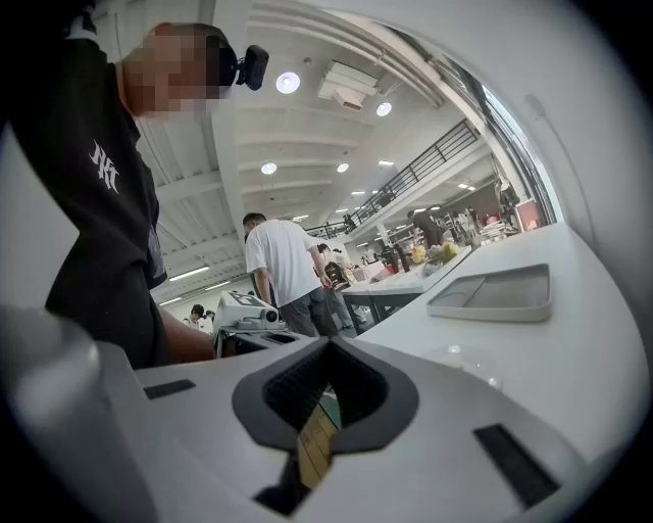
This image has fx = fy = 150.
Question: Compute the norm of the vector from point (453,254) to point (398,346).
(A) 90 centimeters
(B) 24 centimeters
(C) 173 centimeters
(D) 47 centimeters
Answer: (A)

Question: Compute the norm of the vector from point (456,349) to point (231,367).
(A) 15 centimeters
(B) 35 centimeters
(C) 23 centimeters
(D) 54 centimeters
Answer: (B)

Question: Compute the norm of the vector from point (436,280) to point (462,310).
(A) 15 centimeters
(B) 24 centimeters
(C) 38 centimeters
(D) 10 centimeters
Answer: (C)

